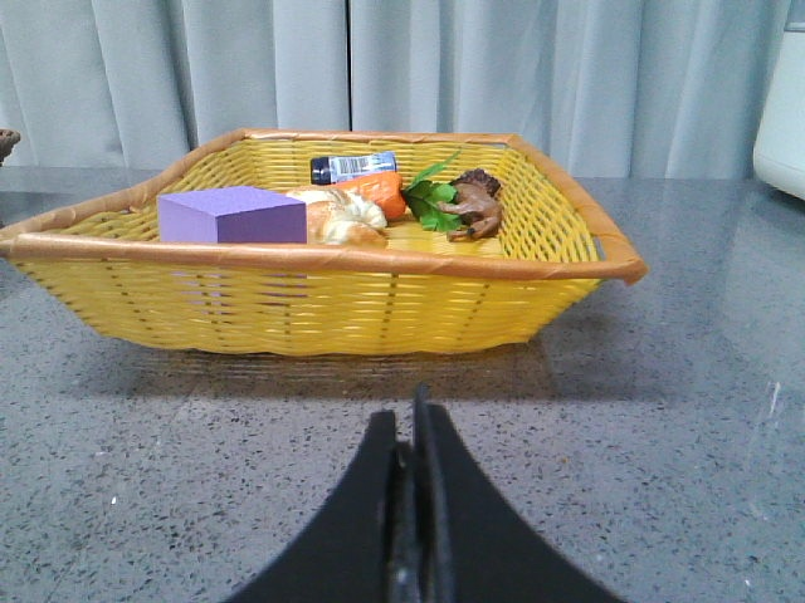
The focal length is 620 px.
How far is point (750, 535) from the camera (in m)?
0.224
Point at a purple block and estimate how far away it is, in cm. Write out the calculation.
Pixel: (233, 214)
Edges: (159, 214), (305, 214)
Apparent span = 305 - 159 = 146 px
True span ≈ 8.1 cm
Distance from the camera = focal length * true span / apparent span = 620 * 8.1 / 146 = 34.4 cm
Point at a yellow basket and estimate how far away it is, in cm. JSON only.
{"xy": [425, 294], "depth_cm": 27.1}
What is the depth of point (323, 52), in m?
0.710
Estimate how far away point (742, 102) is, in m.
0.707
